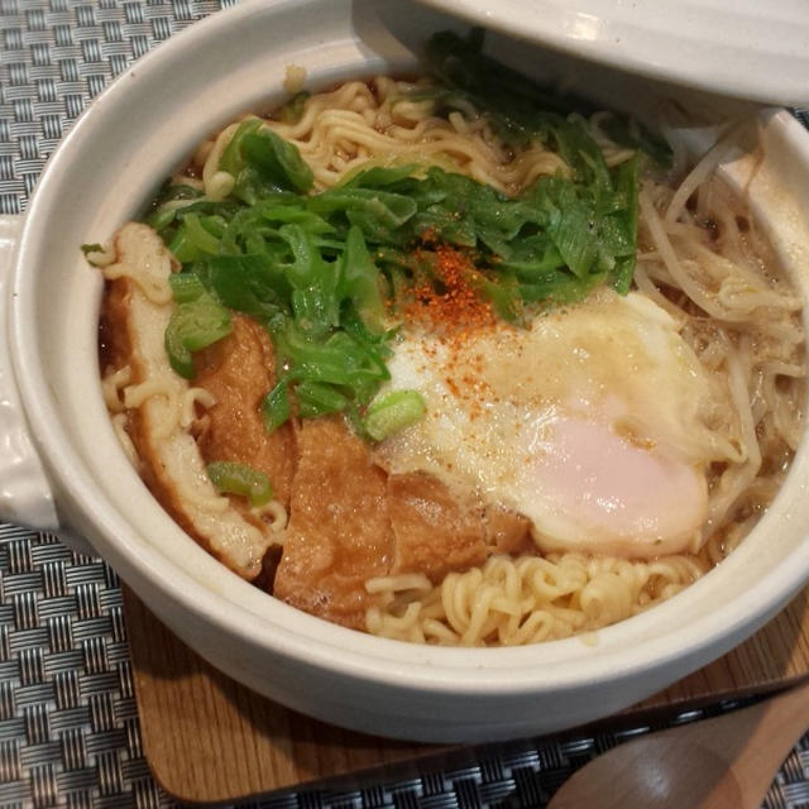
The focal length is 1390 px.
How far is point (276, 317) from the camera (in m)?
0.322
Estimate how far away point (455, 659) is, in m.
0.272
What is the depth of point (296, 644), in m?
0.262
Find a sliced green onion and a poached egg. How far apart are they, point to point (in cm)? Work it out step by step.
Sliced green onion: pixel (195, 331), depth ≈ 31.5 cm
Poached egg: pixel (568, 424), depth ≈ 32.9 cm
Gap in the image plane ≈ 8.9 cm
Depth gap = 32.9 - 31.5 = 1.4 cm
Straight-line distance = sqrt(gap in the image plane^2 + depth gap^2) = sqrt(8.9^2 + 1.4^2) = 9.0 cm
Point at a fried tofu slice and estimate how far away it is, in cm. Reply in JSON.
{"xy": [166, 402], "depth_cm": 31.0}
